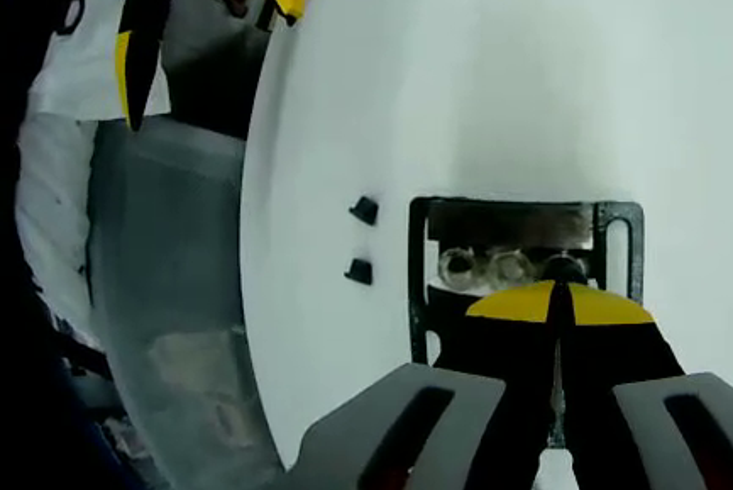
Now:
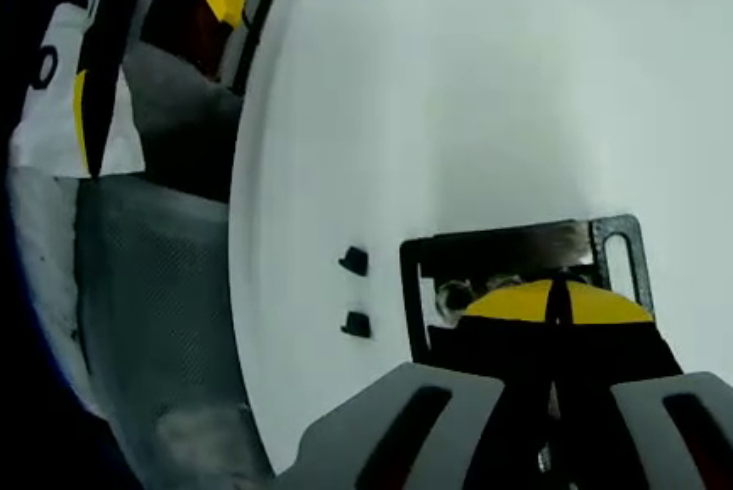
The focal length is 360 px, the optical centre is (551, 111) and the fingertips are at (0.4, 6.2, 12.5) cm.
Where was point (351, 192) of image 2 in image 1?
[368, 143]
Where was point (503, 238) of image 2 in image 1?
[509, 211]
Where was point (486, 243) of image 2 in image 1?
[492, 214]
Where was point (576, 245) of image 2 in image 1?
[580, 229]
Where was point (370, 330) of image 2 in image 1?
[372, 278]
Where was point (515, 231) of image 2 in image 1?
[522, 206]
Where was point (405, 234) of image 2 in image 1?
[416, 191]
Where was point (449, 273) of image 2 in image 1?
[454, 241]
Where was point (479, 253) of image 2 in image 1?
[485, 224]
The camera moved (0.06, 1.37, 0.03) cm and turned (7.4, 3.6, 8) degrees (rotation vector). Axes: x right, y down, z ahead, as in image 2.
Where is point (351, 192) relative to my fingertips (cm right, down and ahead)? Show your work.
Same point in image 1: (368, 143)
Lens distortion: too large to triangulate
Depth by eye ~ 20.3 cm
Right of the camera ~ -12.9 cm
Down from the camera ~ 5.2 cm
From the fingertips = (right, down, depth) - fingertips = (-12.9, 5.2, 20.3) - (0.4, 6.2, 12.5) = (-13.3, -1.0, 7.8) cm
Between the fingers? no
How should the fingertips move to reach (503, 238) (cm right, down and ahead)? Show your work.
Same point in image 1: (509, 211)
Lens distortion: small
Without the rotation = (509, 211) rotated by (-7.4, -3.6, -8) degrees = (502, 271)
Disparity in y = 271 - 238 = 33 px
Pixels from centre = 271 - 111 = 160 px
Depth = (focal length * move down - pixels from centre * move ahead) / disparity = (360 * 1.37 - 160 * 0.03) / 33 = (493.2 - 4.8) / 33 = 488.4 / 33 = 14.8 cm
Right of the camera ~ -2.1 cm
Down from the camera ~ 5.5 cm
From the fingertips = (right, down, depth) - fingertips = (-2.1, 5.5, 14.8) - (0.4, 6.2, 12.5) = (-2.5, -0.7, 2.3) cm
Between the fingers? no
